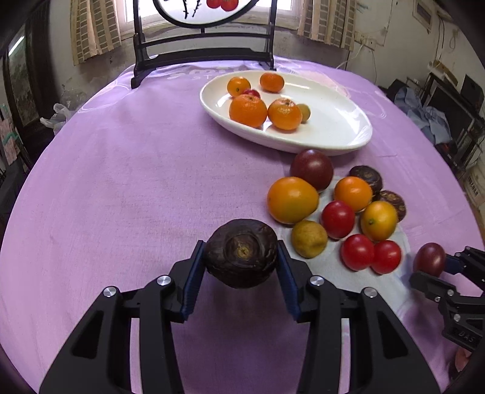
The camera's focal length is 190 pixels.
If the dark brown wrinkled fruit at x=239, y=253 were nudged slightly to the right from the camera's view, would the dark brown wrinkled fruit at x=239, y=253 and the red cherry tomato at x=357, y=248 end up closer together or further apart? -> Closer together
Suppose the robot spins its wrist half a turn around the camera's viewing axis. Would the red cherry tomato at x=357, y=248 then appear left or right of the dark brown wrinkled fruit at x=239, y=253? -> Left
To move the white plate at x=337, y=128 closer to the middle of the picture, which way would it have to go, left or right? -> Left
